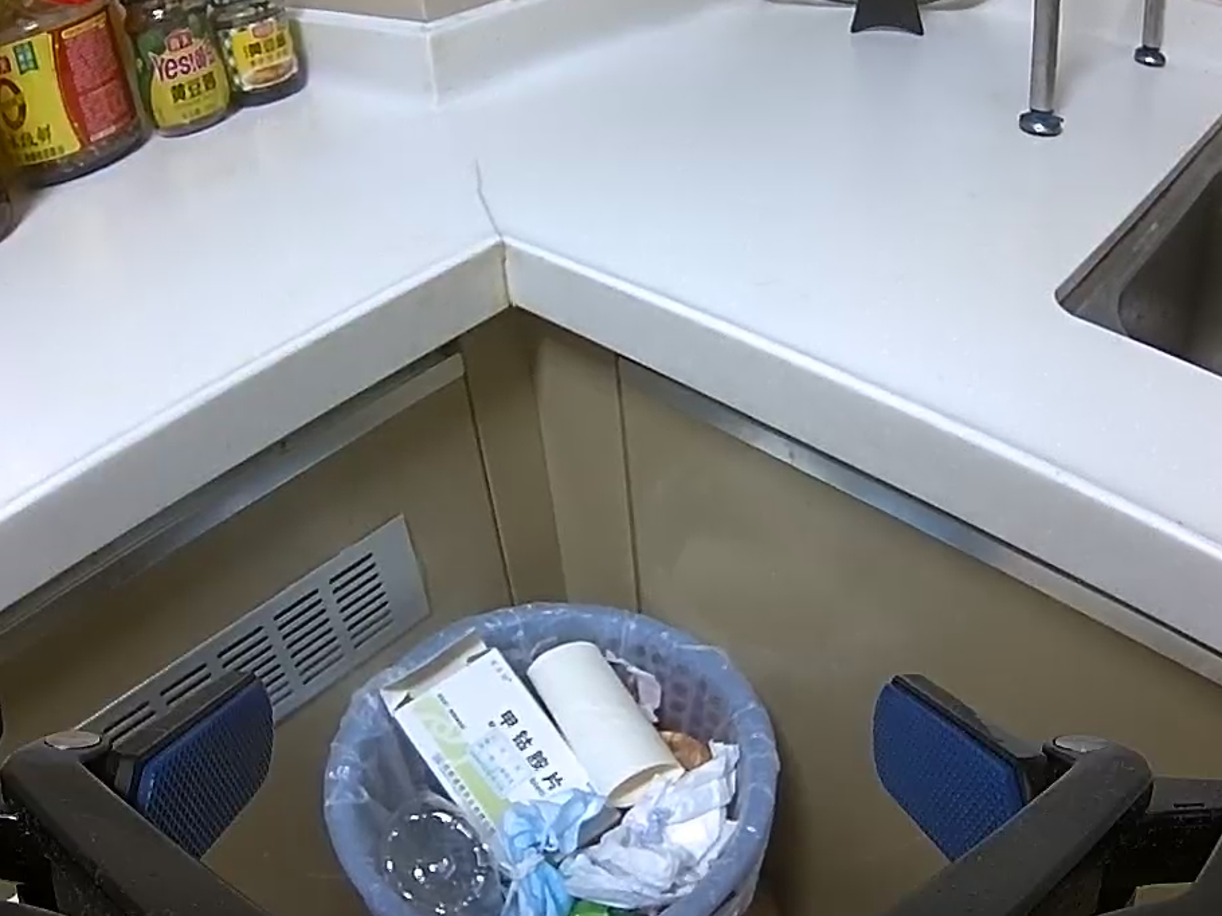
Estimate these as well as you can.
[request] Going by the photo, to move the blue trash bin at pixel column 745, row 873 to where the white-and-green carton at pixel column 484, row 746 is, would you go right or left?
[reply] Left.
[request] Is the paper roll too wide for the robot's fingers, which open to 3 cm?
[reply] Yes.
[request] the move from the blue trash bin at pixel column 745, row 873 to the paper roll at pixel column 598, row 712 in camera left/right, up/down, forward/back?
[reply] Left: 7.2 cm; up: 6.4 cm; forward: 8.6 cm.
